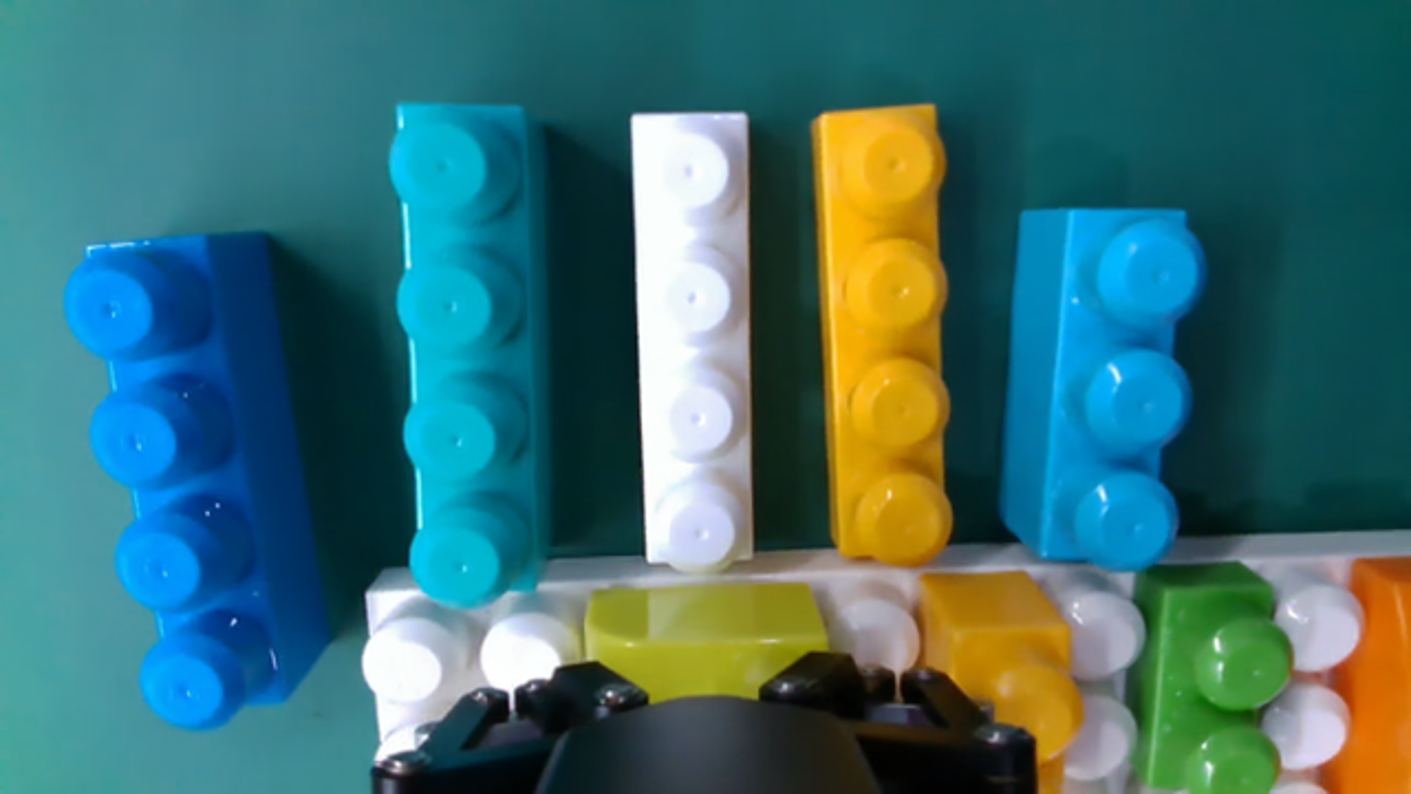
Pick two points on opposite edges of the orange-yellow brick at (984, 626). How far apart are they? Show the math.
Physical size ≈ 5.6 cm
Opposite edges: (926, 576), (1081, 710)
Size in pixels = √((1081 - 926)² + (710 - 576)²) = 205 px
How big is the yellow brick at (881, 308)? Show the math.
Physical size ≈ 12.0 cm
Opposite edges: (878, 109), (887, 561)
Size in pixels = √((887 - 878)² + (561 - 109)²) = 452 px
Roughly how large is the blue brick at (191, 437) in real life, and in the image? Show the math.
Physical size ≈ 12.0 cm
Opposite edges: (160, 239), (234, 712)
Size in pixels = √((234 - 160)² + (712 - 239)²) = 479 px
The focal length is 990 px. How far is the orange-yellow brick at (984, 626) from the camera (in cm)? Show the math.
Depth = focal length × physical size / size in pixels = 990 × 5.6 / 205 = 27.0 cm
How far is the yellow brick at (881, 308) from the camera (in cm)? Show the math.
Depth = focal length × physical size / size in pixels = 990 × 12.0 / 452 = 26.3 cm
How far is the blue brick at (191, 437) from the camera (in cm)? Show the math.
Depth = focal length × physical size / size in pixels = 990 × 12.0 / 479 = 24.8 cm
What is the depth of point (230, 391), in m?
0.257
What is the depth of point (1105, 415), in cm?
25.0
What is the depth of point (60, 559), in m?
0.305
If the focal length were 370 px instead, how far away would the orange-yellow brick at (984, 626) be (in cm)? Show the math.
Depth = focal length × physical size / size in pixels = 370 × 5.6 / 205 = 10.1 cm
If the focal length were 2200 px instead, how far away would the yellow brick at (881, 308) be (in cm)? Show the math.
Depth = focal length × physical size / size in pixels = 2200 × 12.0 / 452 = 58.4 cm
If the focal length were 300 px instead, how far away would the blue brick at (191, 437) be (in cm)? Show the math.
Depth = focal length × physical size / size in pixels = 300 × 12.0 / 479 = 7.5 cm
